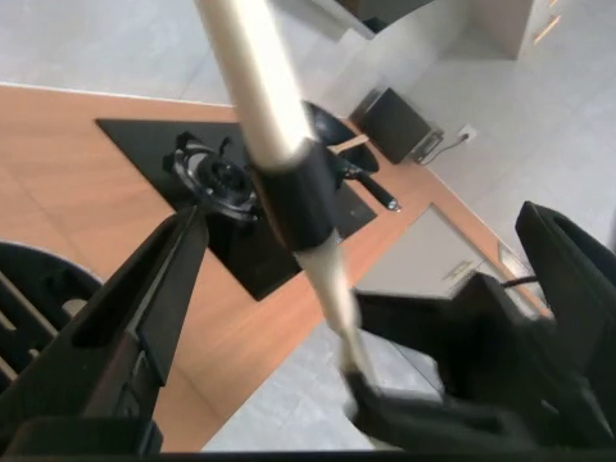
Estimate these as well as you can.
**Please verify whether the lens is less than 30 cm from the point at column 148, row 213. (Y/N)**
N

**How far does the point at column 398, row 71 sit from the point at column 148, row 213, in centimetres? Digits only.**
127

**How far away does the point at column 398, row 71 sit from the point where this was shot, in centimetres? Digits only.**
157

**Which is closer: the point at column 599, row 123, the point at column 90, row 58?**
point at column 90, row 58

